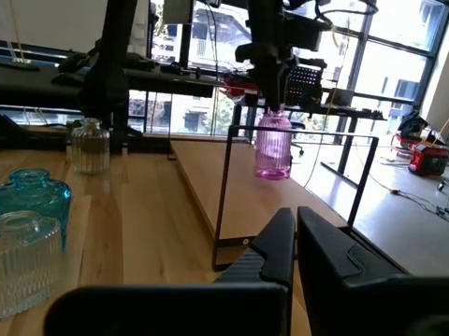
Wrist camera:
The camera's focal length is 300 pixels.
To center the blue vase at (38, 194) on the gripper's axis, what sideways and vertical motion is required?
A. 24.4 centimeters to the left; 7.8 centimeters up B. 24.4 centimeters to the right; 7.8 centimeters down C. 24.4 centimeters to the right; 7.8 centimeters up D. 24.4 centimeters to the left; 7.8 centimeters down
D. 24.4 centimeters to the left; 7.8 centimeters down
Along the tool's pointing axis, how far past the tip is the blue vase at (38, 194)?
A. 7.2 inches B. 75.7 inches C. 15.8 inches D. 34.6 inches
A. 7.2 inches
